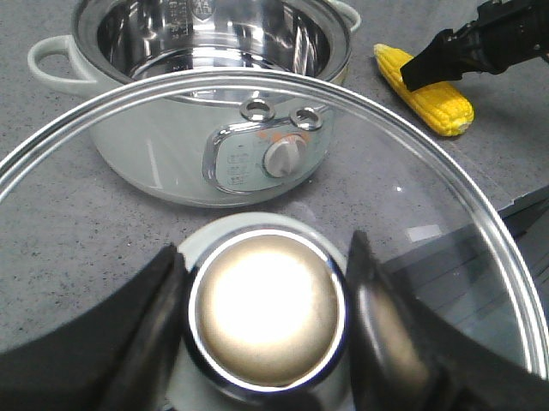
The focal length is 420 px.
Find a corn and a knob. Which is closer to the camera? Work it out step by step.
Corn: pixel (447, 111), depth ≈ 49.3 cm
Knob: pixel (285, 156), depth ≈ 33.5 cm
Comparison: 33.5 < 49.3
Closer to the camera: knob
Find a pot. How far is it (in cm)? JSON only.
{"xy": [123, 42], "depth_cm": 41.5}
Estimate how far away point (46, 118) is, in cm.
46.3
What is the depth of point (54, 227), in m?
0.371
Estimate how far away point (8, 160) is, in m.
0.161
